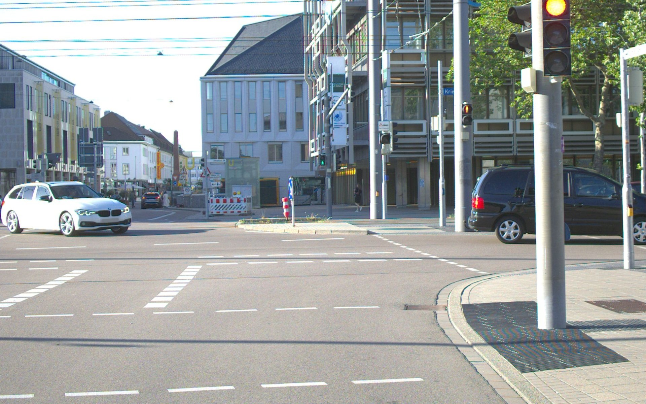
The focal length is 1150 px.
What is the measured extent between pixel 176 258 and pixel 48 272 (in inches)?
140

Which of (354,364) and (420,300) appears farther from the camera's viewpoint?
(420,300)

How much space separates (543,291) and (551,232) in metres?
10.3

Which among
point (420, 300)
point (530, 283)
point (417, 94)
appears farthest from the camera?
point (417, 94)

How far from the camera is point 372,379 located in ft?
29.0

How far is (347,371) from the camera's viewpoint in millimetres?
9170

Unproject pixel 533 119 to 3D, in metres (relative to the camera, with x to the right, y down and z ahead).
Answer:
(12.22, -4.51, 66.28)

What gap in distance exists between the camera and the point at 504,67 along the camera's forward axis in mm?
58252

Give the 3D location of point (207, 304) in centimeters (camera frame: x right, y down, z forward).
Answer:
(-137, 128, 1399)

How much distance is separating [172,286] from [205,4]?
746 inches

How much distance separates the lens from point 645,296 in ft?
47.3

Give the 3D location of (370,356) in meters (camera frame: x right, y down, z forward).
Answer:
(0.43, 1.35, 9.95)

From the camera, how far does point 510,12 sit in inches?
2236

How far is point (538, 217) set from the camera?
1000 inches

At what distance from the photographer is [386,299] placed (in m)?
14.6

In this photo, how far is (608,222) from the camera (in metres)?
25.0

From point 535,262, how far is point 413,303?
756cm

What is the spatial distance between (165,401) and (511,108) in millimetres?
61188

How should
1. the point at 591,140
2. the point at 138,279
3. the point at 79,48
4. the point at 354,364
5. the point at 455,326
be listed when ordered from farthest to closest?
the point at 591,140, the point at 79,48, the point at 138,279, the point at 455,326, the point at 354,364

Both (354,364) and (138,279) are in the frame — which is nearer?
(354,364)

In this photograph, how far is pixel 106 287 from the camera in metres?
16.4

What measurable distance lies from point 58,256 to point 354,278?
7.81 meters

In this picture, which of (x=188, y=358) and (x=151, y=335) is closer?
(x=188, y=358)
